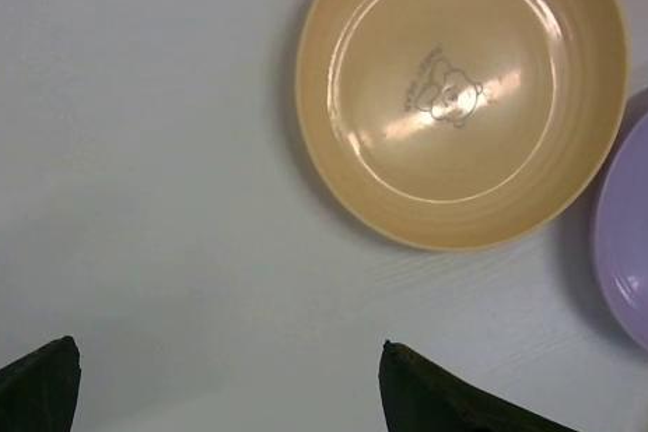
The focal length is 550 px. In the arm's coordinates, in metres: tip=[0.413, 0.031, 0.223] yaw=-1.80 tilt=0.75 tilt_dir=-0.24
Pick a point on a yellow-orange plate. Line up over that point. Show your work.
Yellow-orange plate: pixel (459, 92)
Spot straight below the gripper: (242, 278)
Error right in the image ≈ 0.135 m
Error up in the image ≈ 0.115 m
Image right, in the arm's axes = (cos(yaw), sin(yaw)) = (cos(-1.80), sin(-1.80)) = (-0.227, -0.974)
Image up, in the arm's axes = (-sin(yaw), cos(yaw)) = (0.974, -0.227)
Move = error right × image right + error up × image up = 0.135 × (-0.227, -0.974) + 0.115 × (0.974, -0.227) = (0.081, -0.158) m
Target = tip + move = (0.413, 0.031) + (0.081, -0.158) = (0.494, -0.127) m
Length of the move = √(0.081² + (-0.158)²) = 0.178 m
Lined up before moving (within 0.02 m)? 0.178 ≥ 0.02, so no
